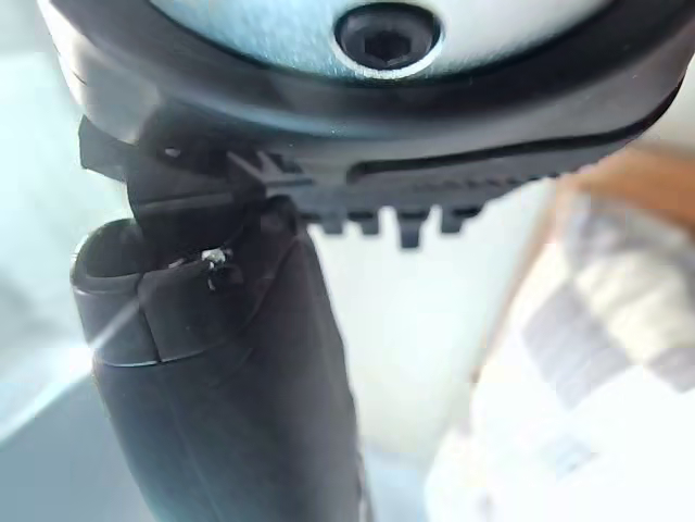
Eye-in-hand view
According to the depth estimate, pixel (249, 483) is 62 mm from the camera.
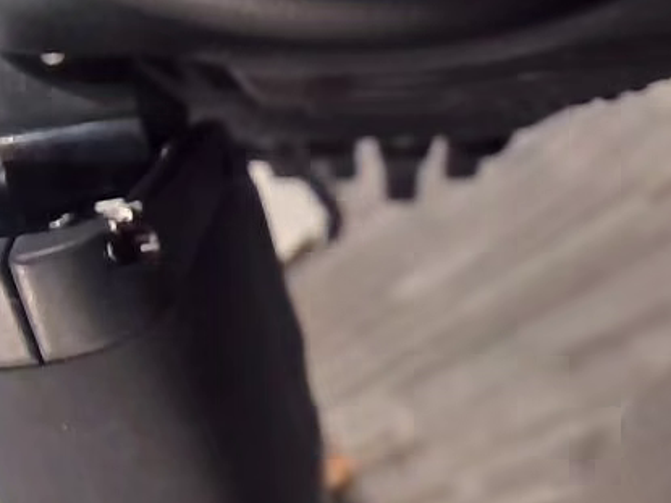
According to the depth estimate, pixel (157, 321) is 54 mm from the camera.
